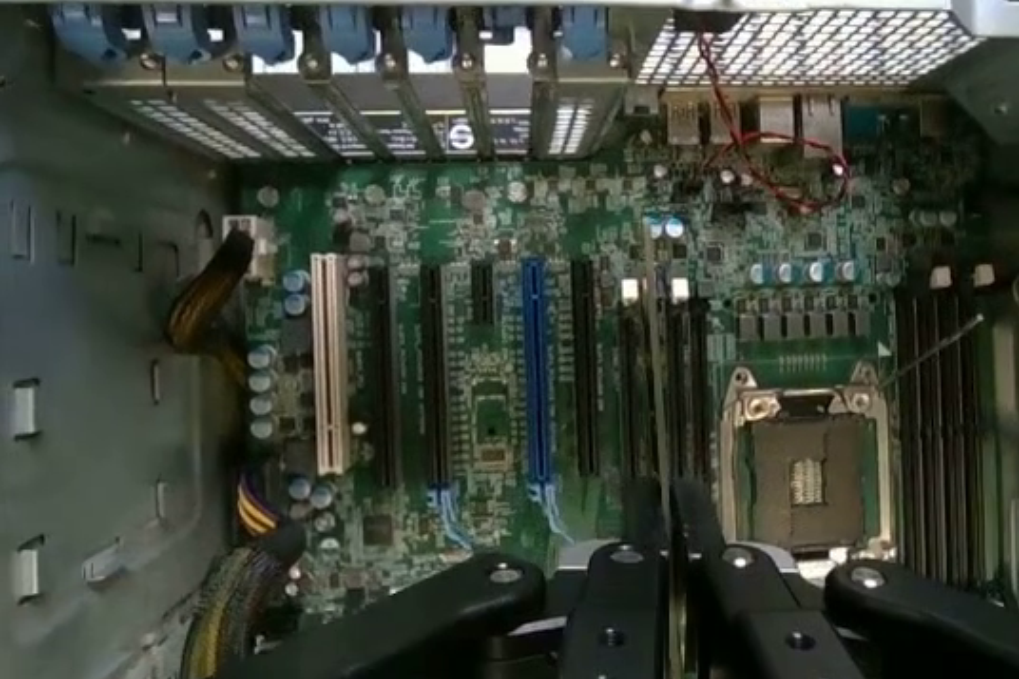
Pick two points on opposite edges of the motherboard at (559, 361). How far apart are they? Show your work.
Actual size ≈ 27.7 cm
Endpoints: (249, 397), (895, 323)
Size in pixels = sqrt((895 - 249)^2 + (397 - 323)^2) = 650 px
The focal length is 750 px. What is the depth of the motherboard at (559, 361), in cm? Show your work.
Distance = focal length * actual size / size in pixels = 750 * 27.7 / 650 = 32.0 cm
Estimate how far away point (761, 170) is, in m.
0.330
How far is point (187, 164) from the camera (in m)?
0.271
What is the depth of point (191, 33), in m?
0.184
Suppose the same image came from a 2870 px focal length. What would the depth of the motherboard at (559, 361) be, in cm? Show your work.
Distance = focal length * actual size / size in pixels = 2870 * 27.7 / 650 = 122.3 cm
